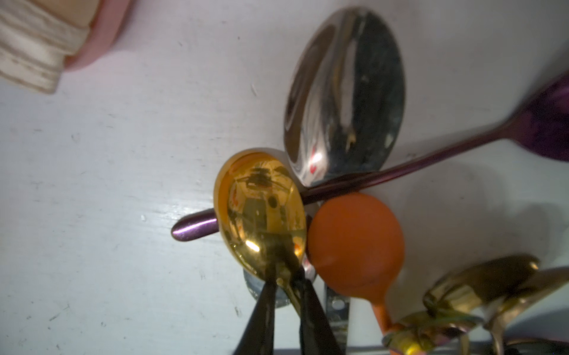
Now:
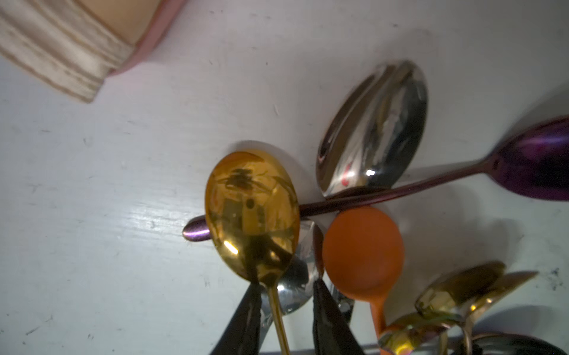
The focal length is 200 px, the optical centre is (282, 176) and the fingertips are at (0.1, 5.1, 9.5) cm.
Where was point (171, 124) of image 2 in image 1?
[149, 114]
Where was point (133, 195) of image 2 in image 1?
[123, 189]
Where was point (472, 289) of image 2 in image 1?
[499, 287]
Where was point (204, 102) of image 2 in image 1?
[179, 88]
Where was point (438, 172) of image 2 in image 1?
[444, 144]
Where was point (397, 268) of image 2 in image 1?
[397, 262]
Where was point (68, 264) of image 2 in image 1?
[75, 257]
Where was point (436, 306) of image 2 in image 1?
[452, 305]
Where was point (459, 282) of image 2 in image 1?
[483, 278]
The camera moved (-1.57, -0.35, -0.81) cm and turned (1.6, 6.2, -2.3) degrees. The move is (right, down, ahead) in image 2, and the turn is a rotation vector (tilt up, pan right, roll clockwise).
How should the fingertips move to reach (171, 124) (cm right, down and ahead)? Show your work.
Same point in image 1: (149, 114)
Lens distortion: small
Without the rotation = (149, 114) rotated by (-1.6, -6.2, 2.3) degrees = (119, 109)
Parallax in x = 119 − 171 = -52 px
Pixels from centre = 119 − 282 = -163 px
Depth = (focal length × move right − pixels from centre × move ahead) / parallax = (200 × (-1.57) − (-163) × (-0.81)) / (-52) = (-314 − 132.03) / (-52) = -446.03 / (-52) = 8.6 cm
Right of the camera = (x − centre x) × depth / focal length = (171 − 282) × 8.6 / 200 = -4.8 cm
Down from the camera = (y − centre y) × depth / focal length = (124 − 176) × 8.6 / 200 = -2.2 cm
From the fingertips = (right, down, depth) − fingertips = (-4.8, -2.2, 8.6) − (0.1, 5.1, 9.5) = (-4.9, -7.3, -0.9) cm
Would the fingertips close on that exact spot? no
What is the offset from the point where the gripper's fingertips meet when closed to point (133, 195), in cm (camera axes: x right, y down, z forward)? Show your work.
Same point in image 1: (123, 189)
Lens distortion: small
Without the rotation = (123, 189) rotated by (-1.6, -6.2, 2.3) degrees = (83, 189)
Parallax in x = 83 − 133 = -50 px
Pixels from centre = 83 − 282 = -199 px
Depth = (focal length × move right − pixels from centre × move ahead) / parallax = (200 × (-1.57) − (-199) × (-0.81)) / (-50) = (-314 − 161.19) / (-50) = -475.19 / (-50) = 9.5 cm
Right of the camera = (x − centre x) × depth / focal length = (133 − 282) × 9.5 / 200 = -7.1 cm
Down from the camera = (y − centre y) × depth / focal length = (195 − 176) × 9.5 / 200 = 0.9 cm
From the fingertips = (right, down, depth) − fingertips = (-7.1, 0.9, 9.5) − (0.1, 5.1, 9.5) = (-7.2, -4.2, 0.0) cm
Would the fingertips close on that exact spot? no
